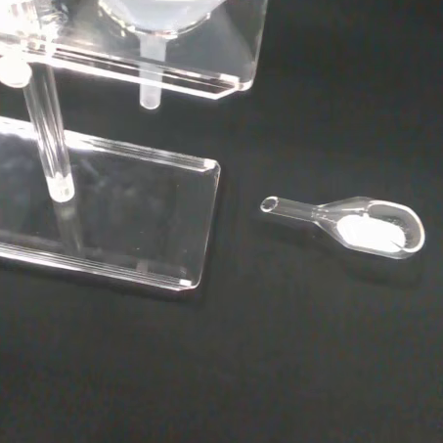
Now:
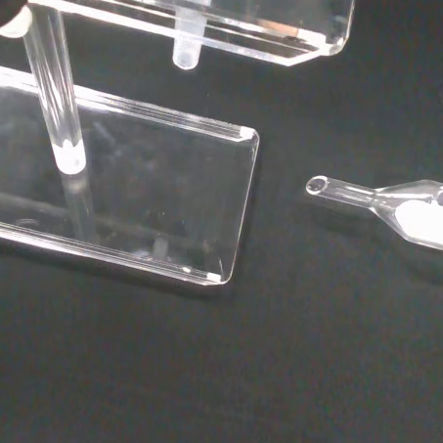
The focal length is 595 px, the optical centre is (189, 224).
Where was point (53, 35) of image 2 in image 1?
[46, 88]
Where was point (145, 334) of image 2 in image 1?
[128, 333]
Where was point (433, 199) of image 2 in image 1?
[364, 212]
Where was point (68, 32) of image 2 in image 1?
[58, 86]
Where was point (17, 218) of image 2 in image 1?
[16, 240]
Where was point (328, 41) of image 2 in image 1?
[240, 81]
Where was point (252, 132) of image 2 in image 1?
[214, 163]
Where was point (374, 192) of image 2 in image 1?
[316, 208]
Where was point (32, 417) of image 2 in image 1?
[34, 404]
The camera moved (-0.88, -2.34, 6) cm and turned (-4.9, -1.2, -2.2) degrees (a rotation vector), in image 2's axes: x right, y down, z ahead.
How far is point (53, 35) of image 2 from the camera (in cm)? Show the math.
Match in image 1: (46, 88)
Lens distortion: small
Corrected for the turn = (46, 88) rotated by (4.9, 1.2, 2.2) degrees = (62, 29)
Parallax in x = 62 - 53 = 9 px, too small to triangulate
Estimated depth ≈ 22.4 cm
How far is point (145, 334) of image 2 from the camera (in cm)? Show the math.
Match in image 1: (128, 333)
Lens distortion: small
Corrected for the turn = (128, 333) rotated by (4.9, 1.2, 2.2) degrees = (138, 279)
Parallax in y = 279 - 334 = -55 px
Pixels from centre = 279 - 224 = 55 px
Depth = (focal length · move down - pixels from centre · move ahead) / parallax = (595 · (-2.34) - 55 · 6) / (-55) = (-1392.3 - 330) / (-55) = -1722.3 / (-55) = 31.3 cm
